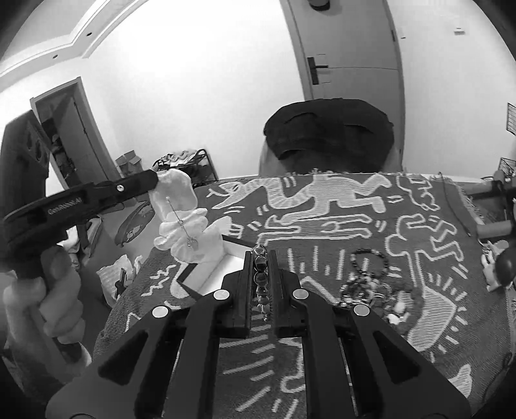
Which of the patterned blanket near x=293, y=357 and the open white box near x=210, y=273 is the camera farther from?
the open white box
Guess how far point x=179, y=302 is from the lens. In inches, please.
12.5 inches
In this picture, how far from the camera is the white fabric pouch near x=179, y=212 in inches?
7.4 inches
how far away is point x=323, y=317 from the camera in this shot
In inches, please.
2.5 inches
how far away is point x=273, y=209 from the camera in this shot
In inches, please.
18.6 inches
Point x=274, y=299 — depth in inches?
3.2 inches
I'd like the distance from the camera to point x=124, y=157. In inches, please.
85.4 inches
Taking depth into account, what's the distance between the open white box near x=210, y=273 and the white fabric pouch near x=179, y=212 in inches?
7.9 inches
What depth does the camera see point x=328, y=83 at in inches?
51.7 inches
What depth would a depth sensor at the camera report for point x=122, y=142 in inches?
83.2 inches
